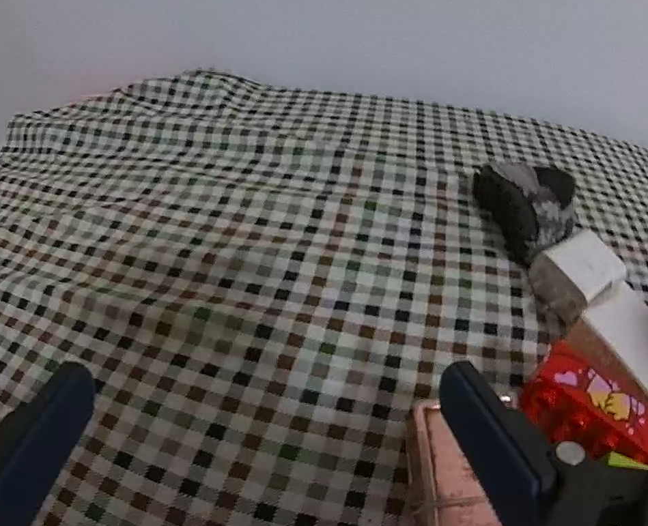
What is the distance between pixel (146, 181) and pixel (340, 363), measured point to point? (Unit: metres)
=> Around 0.174 m.
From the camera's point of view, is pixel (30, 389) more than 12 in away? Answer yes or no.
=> No
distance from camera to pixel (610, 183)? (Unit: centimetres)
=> It's 26.7 cm away.
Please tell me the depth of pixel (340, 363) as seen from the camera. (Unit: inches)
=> Roughly 6.4 in.
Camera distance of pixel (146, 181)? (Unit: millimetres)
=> Its depth is about 249 mm.
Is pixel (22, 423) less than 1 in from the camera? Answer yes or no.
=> No
